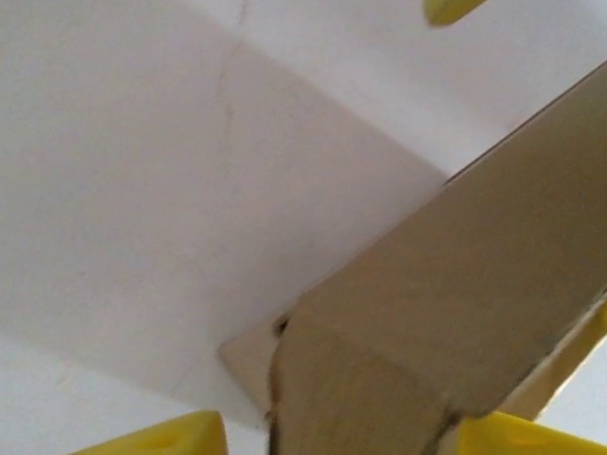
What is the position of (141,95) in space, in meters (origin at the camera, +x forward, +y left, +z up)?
(0.270, 0.078, 0.064)

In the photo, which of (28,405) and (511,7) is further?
(511,7)

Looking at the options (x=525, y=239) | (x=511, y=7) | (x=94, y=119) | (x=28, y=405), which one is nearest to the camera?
(x=525, y=239)

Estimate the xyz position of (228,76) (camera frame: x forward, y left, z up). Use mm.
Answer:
(283, 38, 77)

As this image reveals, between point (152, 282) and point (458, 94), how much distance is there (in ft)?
0.647

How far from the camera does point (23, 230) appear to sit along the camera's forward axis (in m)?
0.243

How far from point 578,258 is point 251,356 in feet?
0.610

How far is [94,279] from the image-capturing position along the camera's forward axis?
245 mm

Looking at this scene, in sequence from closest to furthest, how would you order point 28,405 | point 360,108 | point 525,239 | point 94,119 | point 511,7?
point 525,239
point 28,405
point 94,119
point 360,108
point 511,7

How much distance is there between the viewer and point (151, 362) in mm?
241

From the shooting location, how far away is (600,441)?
0.279 meters

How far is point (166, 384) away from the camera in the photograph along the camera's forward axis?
0.789 feet

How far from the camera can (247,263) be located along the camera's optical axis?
10.30 inches

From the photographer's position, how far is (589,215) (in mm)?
93

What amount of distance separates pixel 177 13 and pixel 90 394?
18.9 centimetres

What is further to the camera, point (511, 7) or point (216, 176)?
point (511, 7)

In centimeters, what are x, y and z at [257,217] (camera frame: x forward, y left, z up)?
(26.8, 2.2, 0.5)

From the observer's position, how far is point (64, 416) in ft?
0.751

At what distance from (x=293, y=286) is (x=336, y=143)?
0.261 feet

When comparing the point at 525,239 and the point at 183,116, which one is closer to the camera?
the point at 525,239

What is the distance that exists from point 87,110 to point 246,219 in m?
0.090

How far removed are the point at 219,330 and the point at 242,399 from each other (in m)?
0.033

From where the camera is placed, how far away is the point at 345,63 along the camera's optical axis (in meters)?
0.301
